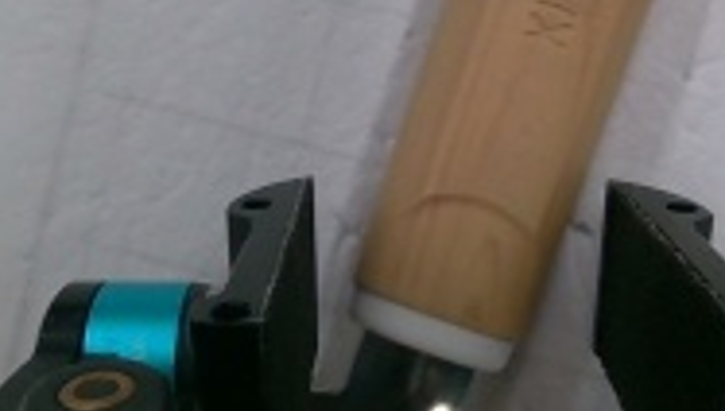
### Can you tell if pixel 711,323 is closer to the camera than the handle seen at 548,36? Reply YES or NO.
YES

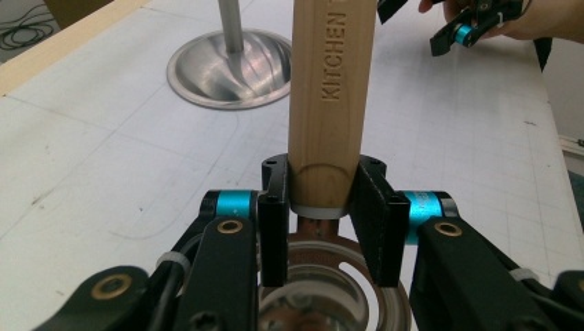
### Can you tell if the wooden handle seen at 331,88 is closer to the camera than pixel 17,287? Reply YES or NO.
YES

